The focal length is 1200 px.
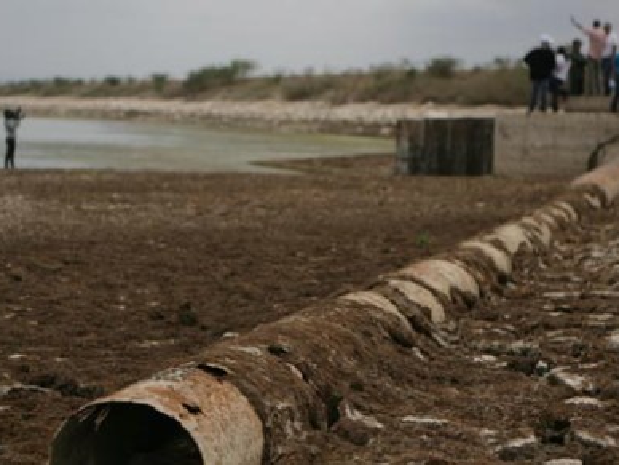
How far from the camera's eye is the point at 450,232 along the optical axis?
13.1m

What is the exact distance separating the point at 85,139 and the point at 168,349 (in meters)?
37.0

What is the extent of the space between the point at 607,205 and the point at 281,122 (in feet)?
140

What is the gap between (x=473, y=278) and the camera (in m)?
8.22

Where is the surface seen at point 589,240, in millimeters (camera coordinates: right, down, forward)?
(2901, 83, 12492)

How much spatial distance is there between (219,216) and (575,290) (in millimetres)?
6539

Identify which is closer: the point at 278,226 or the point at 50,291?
the point at 50,291

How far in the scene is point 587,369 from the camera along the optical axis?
6.01 metres

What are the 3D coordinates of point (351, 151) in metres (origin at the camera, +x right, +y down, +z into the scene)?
(1.28, -2.46, 36.27)

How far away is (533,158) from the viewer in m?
23.1

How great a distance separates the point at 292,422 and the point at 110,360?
2.11 m

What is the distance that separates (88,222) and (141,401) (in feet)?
33.8

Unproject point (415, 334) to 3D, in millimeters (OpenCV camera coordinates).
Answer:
(568, 547, 6429)

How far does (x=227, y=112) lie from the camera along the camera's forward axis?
2712 inches

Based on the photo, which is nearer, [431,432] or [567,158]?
[431,432]

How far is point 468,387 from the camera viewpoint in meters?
5.65

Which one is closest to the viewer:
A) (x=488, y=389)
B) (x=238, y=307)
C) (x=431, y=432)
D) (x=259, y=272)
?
(x=431, y=432)

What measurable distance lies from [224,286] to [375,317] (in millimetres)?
3109

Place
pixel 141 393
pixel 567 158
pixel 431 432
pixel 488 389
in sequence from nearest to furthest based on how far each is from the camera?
1. pixel 141 393
2. pixel 431 432
3. pixel 488 389
4. pixel 567 158

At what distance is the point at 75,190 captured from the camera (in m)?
17.9

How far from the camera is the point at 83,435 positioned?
377cm

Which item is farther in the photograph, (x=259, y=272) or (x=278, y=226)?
(x=278, y=226)

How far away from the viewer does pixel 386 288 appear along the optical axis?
679 cm
